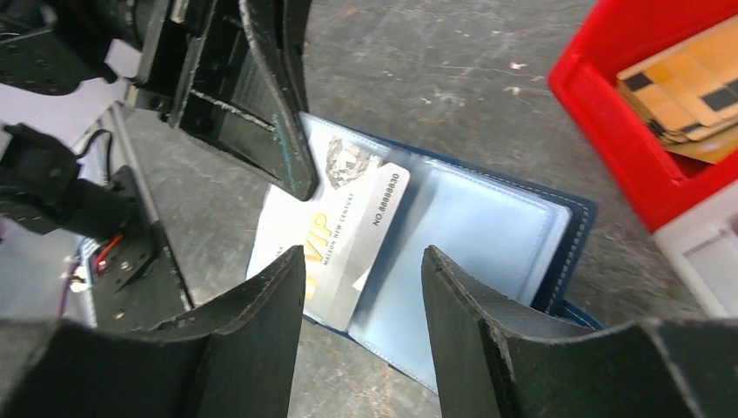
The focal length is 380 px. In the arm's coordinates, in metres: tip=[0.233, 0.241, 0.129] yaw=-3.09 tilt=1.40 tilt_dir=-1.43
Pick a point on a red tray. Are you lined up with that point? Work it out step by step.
Red tray: at (631, 28)
Spot straight below the gripper: (389, 271)
Offset right in the image: about 0.137 m
Offset up in the image: about 0.139 m
Image right, in the arm's axes = (cos(yaw), sin(yaw)) = (cos(-3.09), sin(-3.09)) = (-0.999, -0.052)
Image up, in the arm's axes = (-sin(yaw), cos(yaw)) = (0.052, -0.999)
Move = offset right * image right + offset up * image up = 0.137 * (-0.999, -0.052) + 0.139 * (0.052, -0.999) = (-0.130, -0.146) m
New position = tip + move = (0.233, 0.241) + (-0.130, -0.146) = (0.103, 0.095) m
Length of the move = sqrt((-0.130)^2 + (-0.146)^2) = 0.195 m
Lined up (within 0.02 m)? 0.195 >= 0.02, so no
